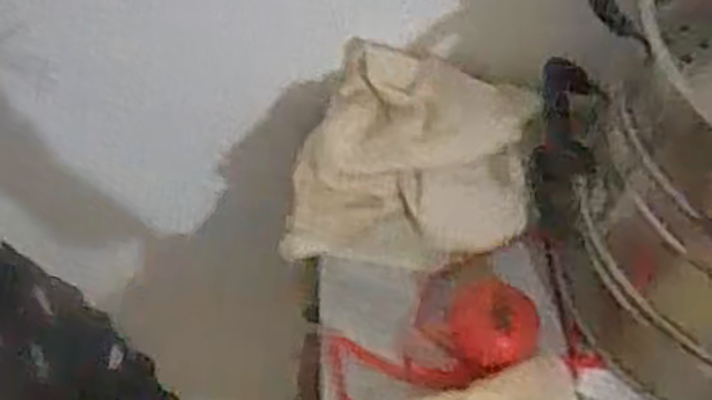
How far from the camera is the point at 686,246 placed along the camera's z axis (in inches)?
27.07

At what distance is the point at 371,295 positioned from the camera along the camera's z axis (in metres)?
0.84

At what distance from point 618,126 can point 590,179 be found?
2.10 inches

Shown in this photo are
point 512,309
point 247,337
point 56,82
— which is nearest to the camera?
point 512,309

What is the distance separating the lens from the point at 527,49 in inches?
34.43

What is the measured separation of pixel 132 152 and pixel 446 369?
1.499ft

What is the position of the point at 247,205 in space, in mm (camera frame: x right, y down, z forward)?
(-120, 6, 1057)

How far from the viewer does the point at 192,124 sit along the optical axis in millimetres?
1016

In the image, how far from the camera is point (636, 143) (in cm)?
69.7

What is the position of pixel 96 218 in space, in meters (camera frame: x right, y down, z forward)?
(-0.307, 0.023, 1.110)

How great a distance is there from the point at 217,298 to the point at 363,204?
341 mm

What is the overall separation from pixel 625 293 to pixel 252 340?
1.689ft

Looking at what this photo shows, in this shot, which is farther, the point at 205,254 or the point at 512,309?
the point at 205,254

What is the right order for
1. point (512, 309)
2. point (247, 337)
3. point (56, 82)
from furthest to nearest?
point (247, 337), point (56, 82), point (512, 309)

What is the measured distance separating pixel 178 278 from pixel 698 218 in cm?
64.3

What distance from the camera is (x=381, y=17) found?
33.87 inches

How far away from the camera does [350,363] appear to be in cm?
80.1

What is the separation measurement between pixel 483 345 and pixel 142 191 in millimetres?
472

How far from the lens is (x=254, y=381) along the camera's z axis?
3.794 feet

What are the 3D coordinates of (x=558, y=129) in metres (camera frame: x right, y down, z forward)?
(0.156, -0.055, 0.751)

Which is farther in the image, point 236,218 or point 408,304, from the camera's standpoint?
point 236,218

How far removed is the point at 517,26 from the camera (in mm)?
861

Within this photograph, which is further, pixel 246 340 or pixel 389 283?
pixel 246 340
